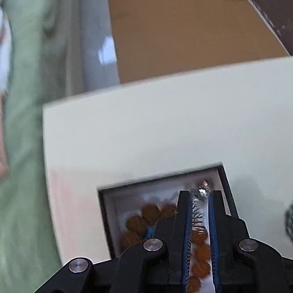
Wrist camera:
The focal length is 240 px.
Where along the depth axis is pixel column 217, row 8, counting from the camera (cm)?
97.2 cm
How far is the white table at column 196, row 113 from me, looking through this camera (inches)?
10.9 in
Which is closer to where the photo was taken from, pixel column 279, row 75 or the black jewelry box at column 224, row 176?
The black jewelry box at column 224, row 176
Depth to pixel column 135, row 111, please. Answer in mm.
284 mm
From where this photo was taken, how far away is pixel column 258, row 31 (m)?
0.904 m
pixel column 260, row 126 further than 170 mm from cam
Yes
